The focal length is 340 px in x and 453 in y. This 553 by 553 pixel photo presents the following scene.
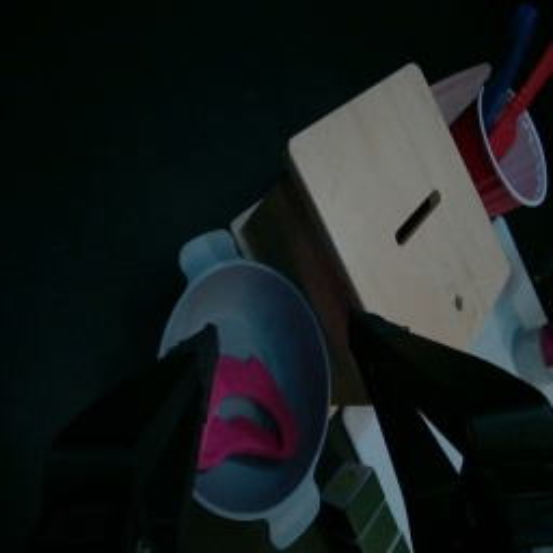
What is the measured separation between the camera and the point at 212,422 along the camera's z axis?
23.1 centimetres

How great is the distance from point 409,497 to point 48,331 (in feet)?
0.723

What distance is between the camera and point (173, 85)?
28.3 cm

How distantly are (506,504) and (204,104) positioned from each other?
0.293m

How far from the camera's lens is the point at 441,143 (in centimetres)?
25.4

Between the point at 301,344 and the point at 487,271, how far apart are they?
0.145 metres

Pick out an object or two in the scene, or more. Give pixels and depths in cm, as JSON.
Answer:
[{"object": "pink dough", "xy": [238, 422], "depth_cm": 23.9}, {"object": "wooden box", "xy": [398, 206], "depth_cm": 21.9}, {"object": "blue-grey bowl", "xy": [227, 305], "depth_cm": 24.9}]

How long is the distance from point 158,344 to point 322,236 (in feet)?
0.439

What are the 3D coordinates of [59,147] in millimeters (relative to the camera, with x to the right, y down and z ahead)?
(-155, -71, 236)

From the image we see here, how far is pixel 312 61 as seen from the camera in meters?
0.360

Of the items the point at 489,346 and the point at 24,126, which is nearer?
the point at 24,126

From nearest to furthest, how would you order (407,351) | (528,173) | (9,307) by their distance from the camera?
(407,351) < (9,307) < (528,173)

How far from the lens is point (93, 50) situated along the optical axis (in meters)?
0.258

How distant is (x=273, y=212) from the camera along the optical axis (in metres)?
0.230

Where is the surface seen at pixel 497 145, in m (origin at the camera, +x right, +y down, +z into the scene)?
(0.215, -0.099, 0.327)

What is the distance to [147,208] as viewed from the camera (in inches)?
10.10

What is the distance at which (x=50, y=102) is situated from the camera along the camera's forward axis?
9.38 inches

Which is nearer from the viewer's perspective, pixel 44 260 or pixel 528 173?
pixel 44 260
